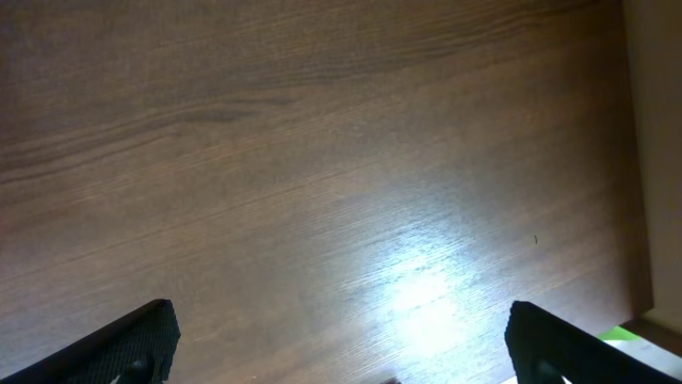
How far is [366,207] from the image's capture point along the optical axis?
339 mm

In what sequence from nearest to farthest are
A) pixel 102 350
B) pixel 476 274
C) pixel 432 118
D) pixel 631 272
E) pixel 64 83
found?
pixel 102 350, pixel 64 83, pixel 432 118, pixel 476 274, pixel 631 272

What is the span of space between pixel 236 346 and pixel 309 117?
0.228m

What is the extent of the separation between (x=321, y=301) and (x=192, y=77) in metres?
0.237

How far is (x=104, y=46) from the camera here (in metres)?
0.272

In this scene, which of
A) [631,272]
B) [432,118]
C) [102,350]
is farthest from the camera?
[631,272]

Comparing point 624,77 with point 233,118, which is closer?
point 233,118

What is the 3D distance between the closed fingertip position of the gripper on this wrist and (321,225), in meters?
0.238

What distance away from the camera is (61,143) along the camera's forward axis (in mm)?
276

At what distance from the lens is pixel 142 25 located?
0.905 ft

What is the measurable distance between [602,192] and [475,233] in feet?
0.563

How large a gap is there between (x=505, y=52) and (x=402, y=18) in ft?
0.380

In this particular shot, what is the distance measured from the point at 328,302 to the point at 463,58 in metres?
0.276

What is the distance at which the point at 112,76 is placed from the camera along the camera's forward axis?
27.6 cm

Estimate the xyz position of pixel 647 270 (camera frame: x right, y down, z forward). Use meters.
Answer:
(0.394, 0.101, 0.436)

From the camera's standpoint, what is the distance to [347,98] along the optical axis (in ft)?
1.051

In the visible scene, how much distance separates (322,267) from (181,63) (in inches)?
8.66

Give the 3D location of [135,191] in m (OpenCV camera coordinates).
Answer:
(-0.172, 0.001, 0.293)

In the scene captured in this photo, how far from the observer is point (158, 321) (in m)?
0.086

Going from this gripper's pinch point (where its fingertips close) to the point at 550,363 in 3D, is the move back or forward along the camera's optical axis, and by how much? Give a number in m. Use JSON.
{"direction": "back", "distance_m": 0.019}

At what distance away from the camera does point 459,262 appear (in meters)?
0.372

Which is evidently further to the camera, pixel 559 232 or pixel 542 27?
pixel 559 232

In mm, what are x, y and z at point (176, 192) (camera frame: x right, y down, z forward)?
(-140, 2, 300)

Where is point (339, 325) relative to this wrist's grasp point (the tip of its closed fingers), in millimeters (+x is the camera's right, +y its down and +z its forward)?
(2, 103, 256)

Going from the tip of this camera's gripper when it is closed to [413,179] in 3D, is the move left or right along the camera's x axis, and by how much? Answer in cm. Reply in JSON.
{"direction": "right", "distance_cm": 7.6}

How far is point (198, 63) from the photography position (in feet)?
0.947

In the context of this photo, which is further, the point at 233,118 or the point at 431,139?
the point at 431,139
